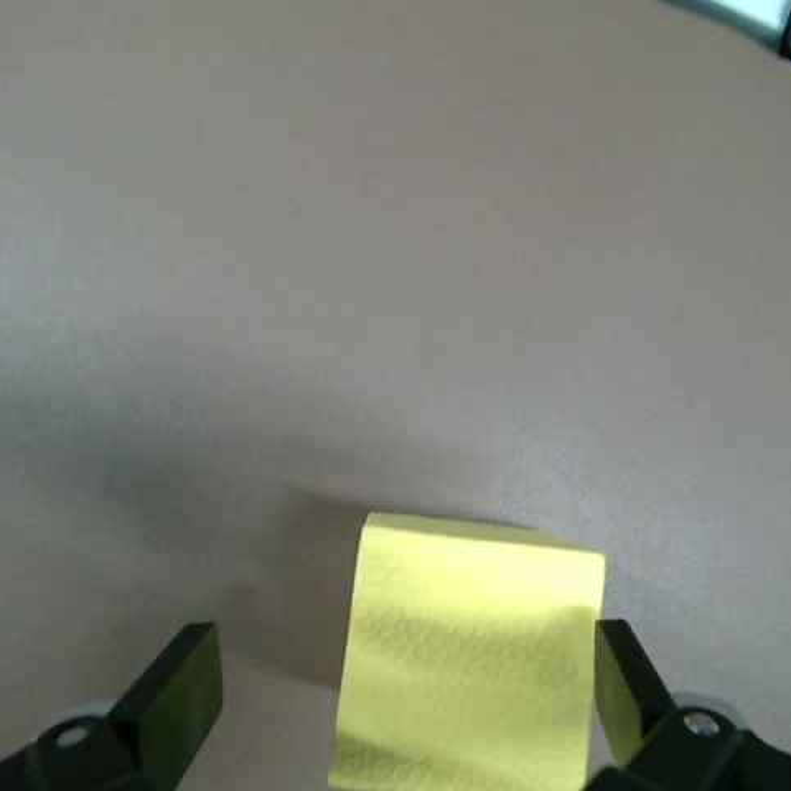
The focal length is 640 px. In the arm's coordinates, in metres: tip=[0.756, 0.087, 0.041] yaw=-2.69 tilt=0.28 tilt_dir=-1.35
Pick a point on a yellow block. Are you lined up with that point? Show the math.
Yellow block: at (470, 651)
Going straight down, the gripper lands at: (408, 630)
Offset right in the image ≈ 0.014 m
Offset up in the image ≈ -0.001 m
Image right, in the arm's axes = (cos(yaw), sin(yaw)) = (cos(-2.69), sin(-2.69)) = (-0.900, -0.436)
Image up, in the arm's axes = (-sin(yaw), cos(yaw)) = (0.436, -0.900)
Move = offset right × image right + offset up × image up = 0.014 × (-0.900, -0.436) + (-0.001) × (0.436, -0.900) = (-0.013, -0.005) m
Target = tip + move = (0.756, 0.087) + (-0.013, -0.005) = (0.743, 0.082) m
Distance to move = √((-0.013)² + (-0.005)²) = 0.014 m
Lined up (within 0.02 m)? 0.014 < 0.02, so yes
